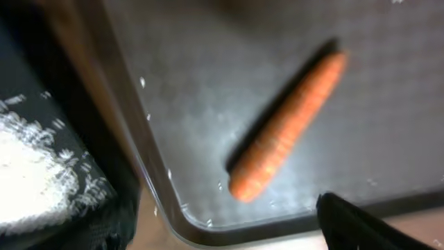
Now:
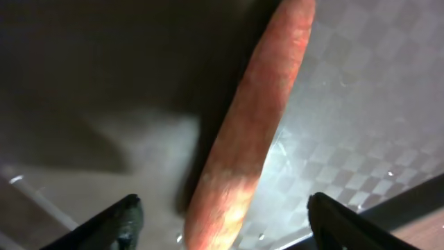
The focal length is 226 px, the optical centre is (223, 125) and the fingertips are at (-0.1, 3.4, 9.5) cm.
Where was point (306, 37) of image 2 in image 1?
[328, 89]
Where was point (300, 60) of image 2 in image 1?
[320, 106]
